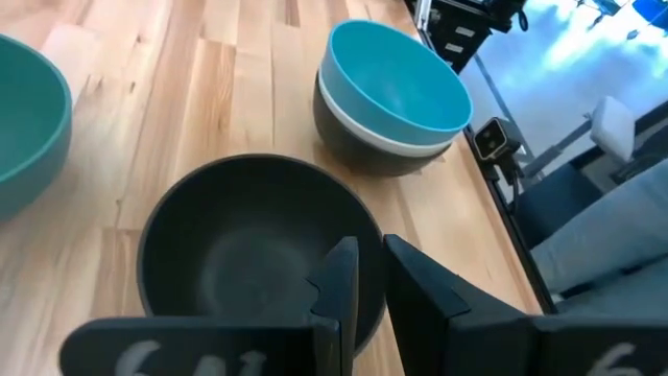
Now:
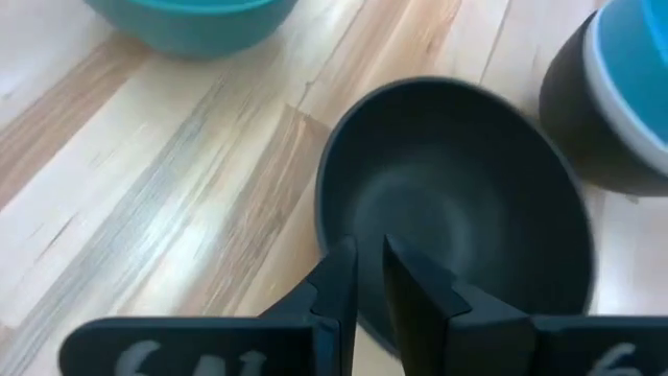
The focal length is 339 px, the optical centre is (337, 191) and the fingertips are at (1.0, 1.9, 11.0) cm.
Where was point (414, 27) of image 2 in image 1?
[200, 115]
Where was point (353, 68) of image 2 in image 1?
[157, 171]
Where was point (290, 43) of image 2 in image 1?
[86, 170]
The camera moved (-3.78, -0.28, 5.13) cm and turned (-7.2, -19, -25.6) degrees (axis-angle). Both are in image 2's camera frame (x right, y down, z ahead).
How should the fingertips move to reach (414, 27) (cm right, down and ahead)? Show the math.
Match in image 1: (200, 115)
Lens distortion: small
With the camera's turn undone = (200, 115) rotated by (7.2, 19, 25.6) degrees = (367, 48)
Disparity in x = 367 - 414 = -47 px
Pixels from centre = 367 - 337 = 30 px
Depth = (focal length * move right - pixels from centre * move ahead) / disparity = (339 * (-3.78) - 30 * 5.13) / (-47) = (-1281.42 - 153.9) / (-47) = -1435.32 / (-47) = 30.5 cm
Right of the camera = (x - centre x) * depth / focal length = (414 - 337) * 30.5 / 339 = 6.9 cm
Down from the camera = (y - centre y) * depth / focal length = (27 - 191) * 30.5 / 339 = -14.8 cm
Offset = (right, down, depth) - fingertips = (6.9, -14.8, 30.5) - (1.0, 1.9, 11.0) = (5.9, -16.7, 19.5) cm
If I closed now, would that point be between the fingertips? no
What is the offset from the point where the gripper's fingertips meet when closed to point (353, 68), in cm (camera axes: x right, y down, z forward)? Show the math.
Match in image 1: (157, 171)
Lens distortion: small
With the camera's turn undone = (157, 171) rotated by (7.2, 19, 25.6) degrees = (310, 86)
Disparity in x = 310 - 353 = -43 px
Pixels from centre = 310 - 337 = -27 px
Depth = (focal length * move right - pixels from centre * move ahead) / disparity = (339 * (-3.78) - (-27) * 5.13) / (-43) = (-1281.42 - (-138.51)) / (-43) = -1142.91 / (-43) = 26.6 cm
Right of the camera = (x - centre x) * depth / focal length = (353 - 337) * 26.6 / 339 = 1.3 cm
Down from the camera = (y - centre y) * depth / focal length = (68 - 191) * 26.6 / 339 = -9.7 cm
Offset = (right, down, depth) - fingertips = (1.3, -9.7, 26.6) - (1.0, 1.9, 11.0) = (0.3, -11.6, 15.6) cm
If I closed now, would that point be between the fingertips? no
